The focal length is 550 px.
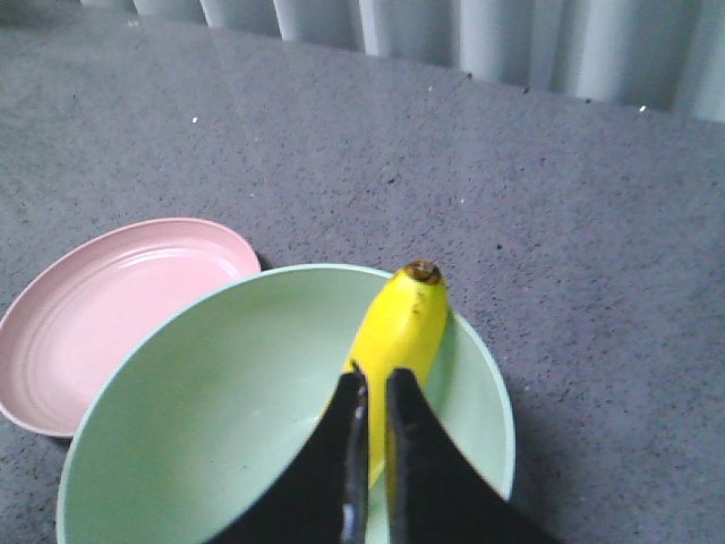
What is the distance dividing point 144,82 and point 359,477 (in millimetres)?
775

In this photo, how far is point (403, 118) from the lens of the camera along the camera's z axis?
1.948ft

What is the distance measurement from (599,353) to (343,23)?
53.3 cm

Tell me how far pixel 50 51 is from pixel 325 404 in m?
0.816

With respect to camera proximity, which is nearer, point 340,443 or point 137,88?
point 340,443

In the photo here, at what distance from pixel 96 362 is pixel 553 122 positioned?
1.500 ft

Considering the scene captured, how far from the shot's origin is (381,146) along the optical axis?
0.561 meters

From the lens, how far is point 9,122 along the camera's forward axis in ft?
2.325

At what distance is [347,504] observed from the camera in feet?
0.229

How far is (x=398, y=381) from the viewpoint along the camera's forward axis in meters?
0.106

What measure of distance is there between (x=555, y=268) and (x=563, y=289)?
2.1cm

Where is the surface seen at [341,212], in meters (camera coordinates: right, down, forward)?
(-0.023, -0.043, 0.494)

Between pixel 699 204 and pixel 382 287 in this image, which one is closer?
pixel 382 287

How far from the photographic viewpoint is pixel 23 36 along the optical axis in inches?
36.36

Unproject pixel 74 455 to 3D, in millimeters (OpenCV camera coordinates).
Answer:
(-130, 86, 248)

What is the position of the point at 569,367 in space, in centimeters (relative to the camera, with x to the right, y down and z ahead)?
(12.9, 6.9, 35.6)

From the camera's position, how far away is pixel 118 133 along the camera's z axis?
0.654m

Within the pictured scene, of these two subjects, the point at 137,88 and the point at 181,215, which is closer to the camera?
the point at 181,215

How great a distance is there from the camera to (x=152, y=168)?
58.8cm

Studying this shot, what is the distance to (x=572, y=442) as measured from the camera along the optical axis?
0.321 metres

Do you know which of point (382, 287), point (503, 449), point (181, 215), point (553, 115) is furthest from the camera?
point (553, 115)

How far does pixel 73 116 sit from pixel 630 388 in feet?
2.256

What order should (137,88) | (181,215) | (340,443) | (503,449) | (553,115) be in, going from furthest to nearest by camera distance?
1. (137,88)
2. (553,115)
3. (181,215)
4. (503,449)
5. (340,443)
